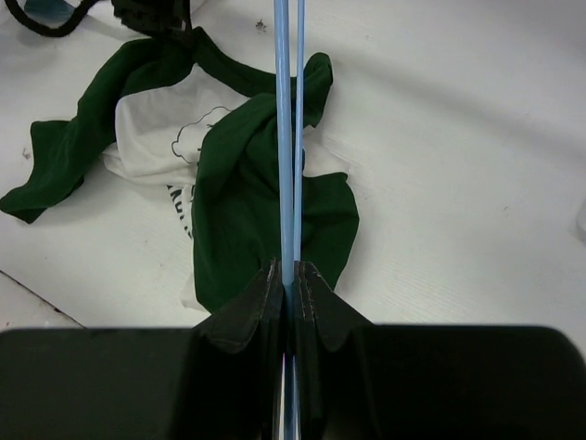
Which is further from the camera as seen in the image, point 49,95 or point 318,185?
point 49,95

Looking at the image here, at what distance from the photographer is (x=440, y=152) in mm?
423

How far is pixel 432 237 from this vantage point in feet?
1.327

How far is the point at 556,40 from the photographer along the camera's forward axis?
436 mm

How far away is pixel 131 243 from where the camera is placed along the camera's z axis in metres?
0.439

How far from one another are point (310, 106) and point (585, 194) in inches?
12.44

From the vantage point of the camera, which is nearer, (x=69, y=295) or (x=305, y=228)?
(x=305, y=228)

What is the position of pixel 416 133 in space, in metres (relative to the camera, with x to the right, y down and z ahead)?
(0.146, -0.102, 0.431)

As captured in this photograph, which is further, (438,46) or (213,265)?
(438,46)

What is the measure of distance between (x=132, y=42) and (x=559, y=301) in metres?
0.570

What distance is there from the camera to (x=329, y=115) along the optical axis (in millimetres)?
446

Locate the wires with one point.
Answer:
(284, 136)

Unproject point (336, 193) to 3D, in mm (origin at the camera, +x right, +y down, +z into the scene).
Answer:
(44, -27, 378)

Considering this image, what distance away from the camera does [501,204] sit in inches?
15.92

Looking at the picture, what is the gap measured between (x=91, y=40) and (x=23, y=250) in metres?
0.301

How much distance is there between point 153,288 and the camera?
425mm

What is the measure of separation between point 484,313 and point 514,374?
406 millimetres

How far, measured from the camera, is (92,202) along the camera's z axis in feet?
1.493
